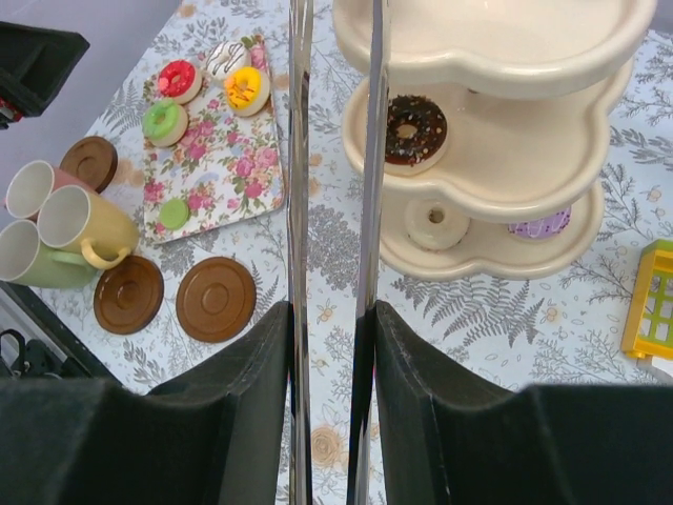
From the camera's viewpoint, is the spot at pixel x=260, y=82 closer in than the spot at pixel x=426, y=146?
no
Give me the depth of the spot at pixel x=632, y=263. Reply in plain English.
Looking through the camera, the spot at pixel x=632, y=263 is about 16 inches away.
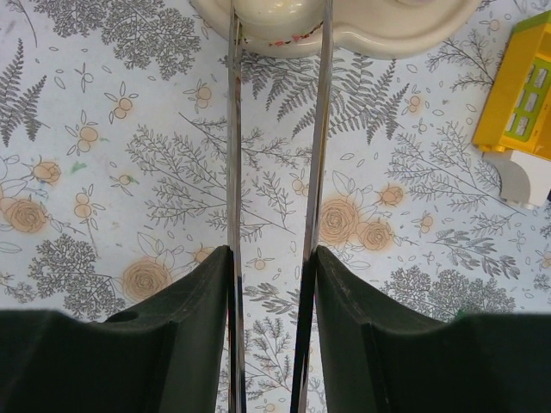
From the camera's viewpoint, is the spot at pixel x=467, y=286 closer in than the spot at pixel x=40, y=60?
no
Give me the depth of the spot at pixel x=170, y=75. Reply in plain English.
Looking through the camera, the spot at pixel x=170, y=75 is about 10 inches away.
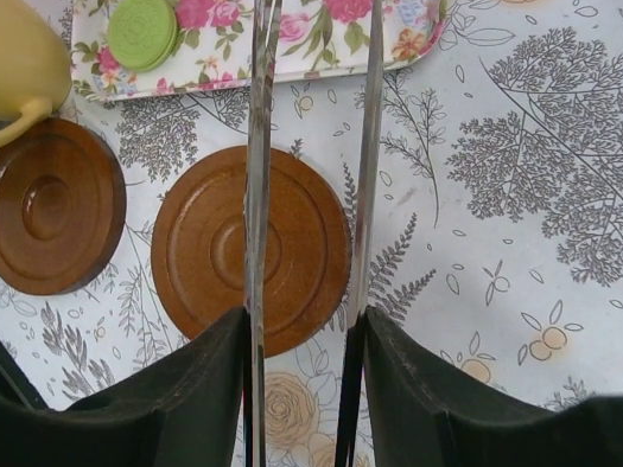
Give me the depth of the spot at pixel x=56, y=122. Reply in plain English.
Looking through the camera, the spot at pixel x=56, y=122 is about 11 inches away.
